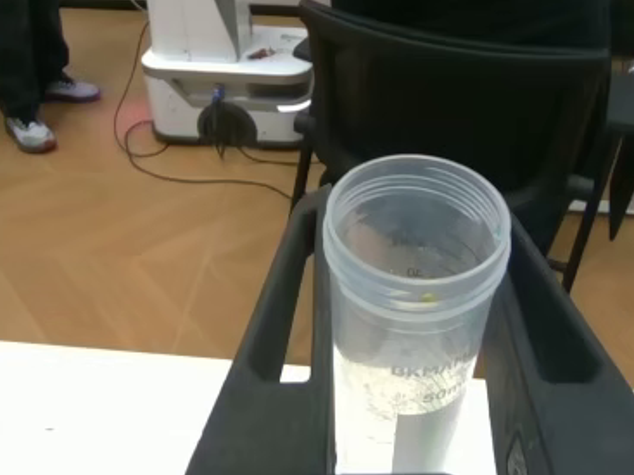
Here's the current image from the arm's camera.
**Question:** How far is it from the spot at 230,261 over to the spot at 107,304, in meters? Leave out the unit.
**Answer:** 0.326

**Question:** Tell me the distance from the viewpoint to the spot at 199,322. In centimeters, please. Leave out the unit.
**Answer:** 137.8

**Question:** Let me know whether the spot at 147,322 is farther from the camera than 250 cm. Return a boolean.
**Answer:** False

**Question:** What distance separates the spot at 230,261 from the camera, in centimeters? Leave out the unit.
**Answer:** 154.7

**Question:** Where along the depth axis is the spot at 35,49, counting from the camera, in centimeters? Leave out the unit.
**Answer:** 213.2

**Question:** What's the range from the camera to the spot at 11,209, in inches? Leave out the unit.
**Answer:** 68.3

